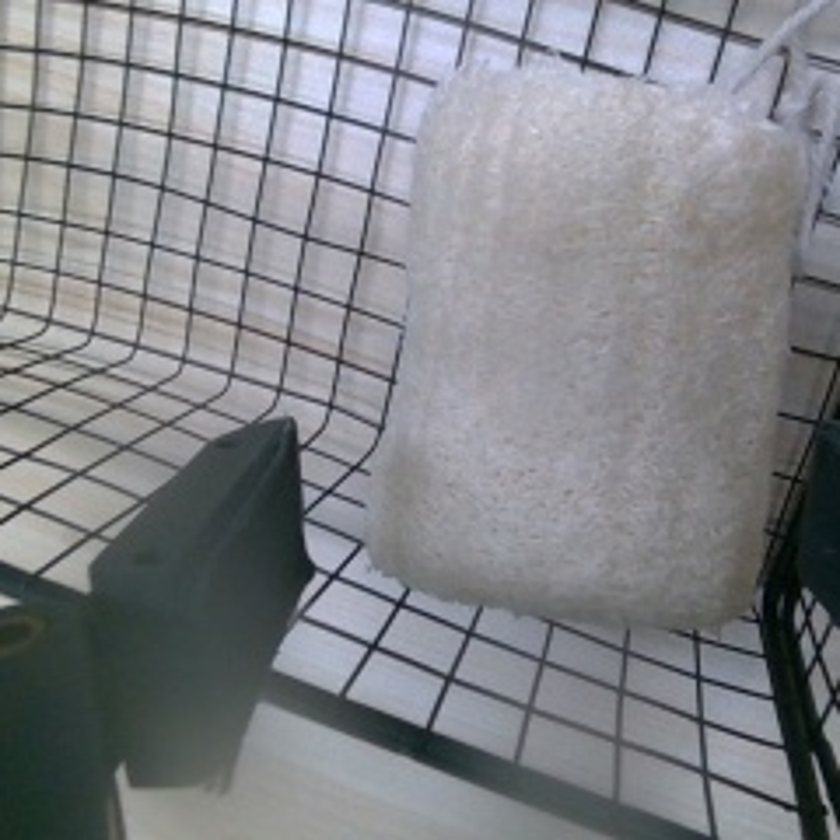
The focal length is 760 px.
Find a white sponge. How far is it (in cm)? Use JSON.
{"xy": [593, 330], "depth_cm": 9.9}
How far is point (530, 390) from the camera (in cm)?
10.2
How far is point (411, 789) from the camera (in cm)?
20.2
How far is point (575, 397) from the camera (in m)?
0.101
